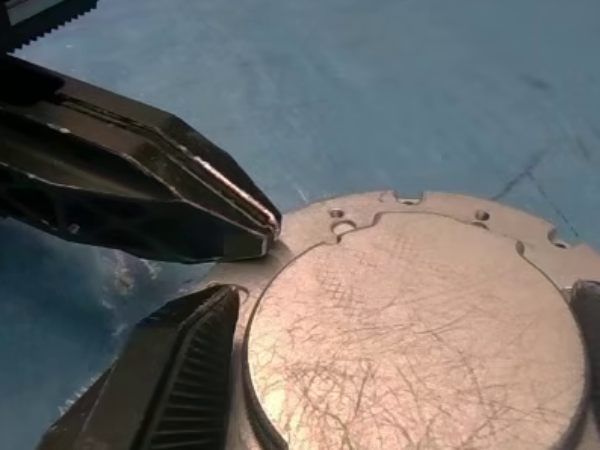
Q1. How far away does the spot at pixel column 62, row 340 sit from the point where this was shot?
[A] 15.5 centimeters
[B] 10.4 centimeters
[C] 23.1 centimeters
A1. A

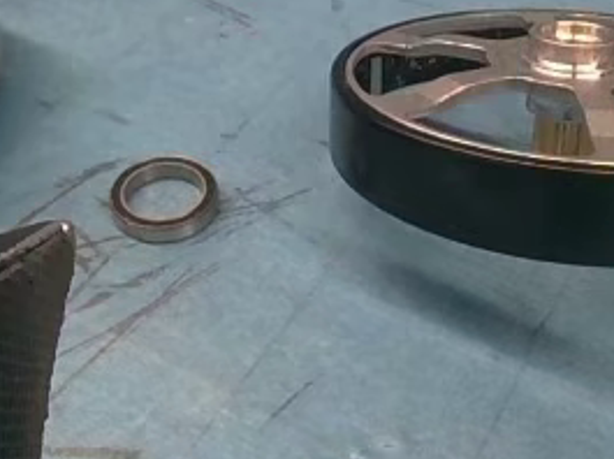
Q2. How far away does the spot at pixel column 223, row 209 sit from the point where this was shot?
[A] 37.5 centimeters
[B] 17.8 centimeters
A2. B

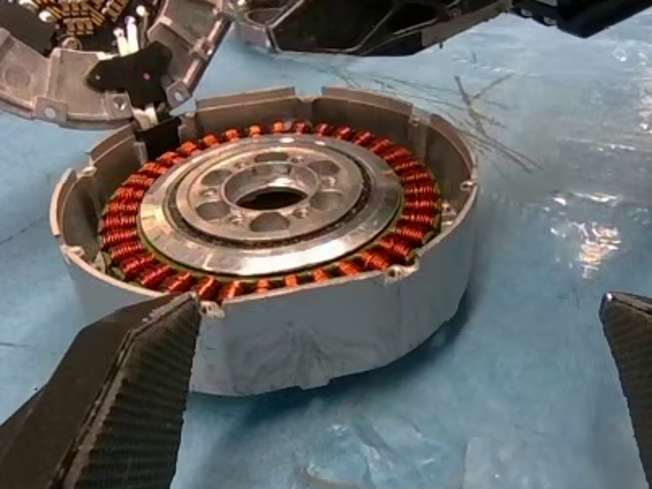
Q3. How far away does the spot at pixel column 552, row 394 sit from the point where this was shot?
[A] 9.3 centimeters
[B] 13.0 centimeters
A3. B

